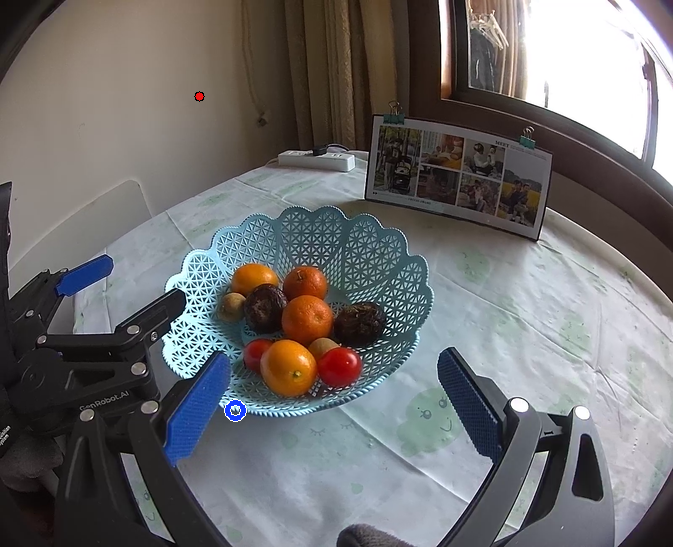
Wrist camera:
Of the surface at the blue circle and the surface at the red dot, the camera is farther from the surface at the red dot.
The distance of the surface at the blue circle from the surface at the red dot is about 87.5 centimetres.
